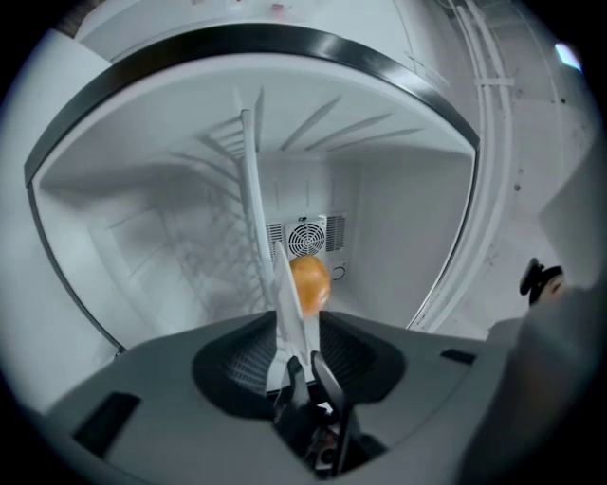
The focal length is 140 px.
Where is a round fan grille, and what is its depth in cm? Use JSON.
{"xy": [306, 240], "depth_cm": 30.6}
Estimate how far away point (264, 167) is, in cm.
22.6
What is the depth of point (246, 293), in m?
0.325
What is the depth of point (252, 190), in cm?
8.6
